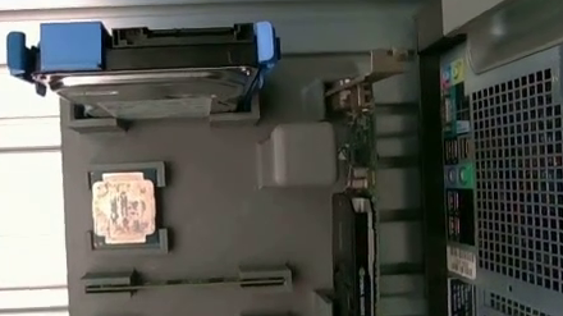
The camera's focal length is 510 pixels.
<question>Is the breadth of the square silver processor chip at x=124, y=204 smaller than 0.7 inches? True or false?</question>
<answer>False</answer>
